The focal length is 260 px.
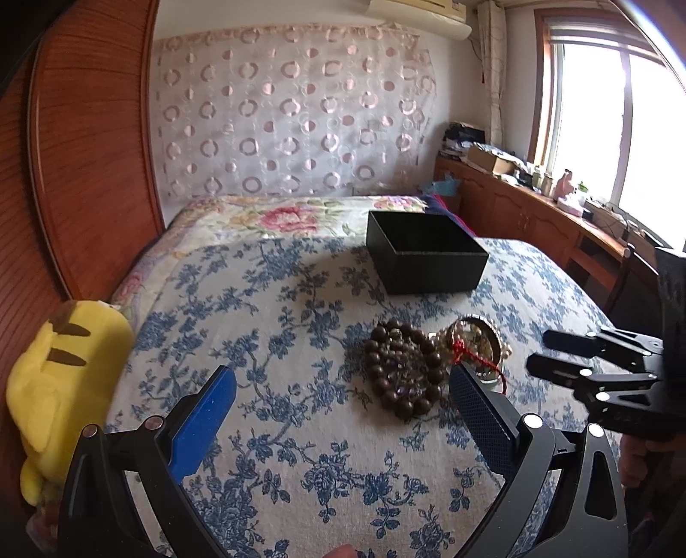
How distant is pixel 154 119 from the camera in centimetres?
133.7

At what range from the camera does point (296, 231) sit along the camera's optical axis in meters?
1.075

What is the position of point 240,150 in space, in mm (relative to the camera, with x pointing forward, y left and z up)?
(1729, 792, 1101)

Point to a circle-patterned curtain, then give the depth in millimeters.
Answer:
(291,112), 1638 millimeters

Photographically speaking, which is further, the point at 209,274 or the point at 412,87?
the point at 412,87

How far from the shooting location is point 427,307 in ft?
0.953

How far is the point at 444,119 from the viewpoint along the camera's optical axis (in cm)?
184.9

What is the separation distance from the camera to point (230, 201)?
125.1cm

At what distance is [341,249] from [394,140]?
6.491 feet

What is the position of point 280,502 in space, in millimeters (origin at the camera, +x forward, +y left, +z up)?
(127, 40, -136)

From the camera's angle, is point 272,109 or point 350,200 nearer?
point 350,200

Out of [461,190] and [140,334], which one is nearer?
[140,334]

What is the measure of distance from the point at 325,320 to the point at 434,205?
4.526ft

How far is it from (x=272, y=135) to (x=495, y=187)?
5.474 ft

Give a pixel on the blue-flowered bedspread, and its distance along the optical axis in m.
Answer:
(299, 429), 0.173 m

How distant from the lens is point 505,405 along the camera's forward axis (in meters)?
0.072

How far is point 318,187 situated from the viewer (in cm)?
206.7

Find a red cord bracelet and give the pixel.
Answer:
(458,348)

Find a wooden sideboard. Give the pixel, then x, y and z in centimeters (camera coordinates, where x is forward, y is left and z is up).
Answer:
(536,215), at (117.7, -111.8, 44.5)

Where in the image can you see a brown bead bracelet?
(401, 369)

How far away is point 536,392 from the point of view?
193 millimetres

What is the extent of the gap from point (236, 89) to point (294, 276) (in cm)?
199.1

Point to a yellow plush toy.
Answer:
[64, 386]
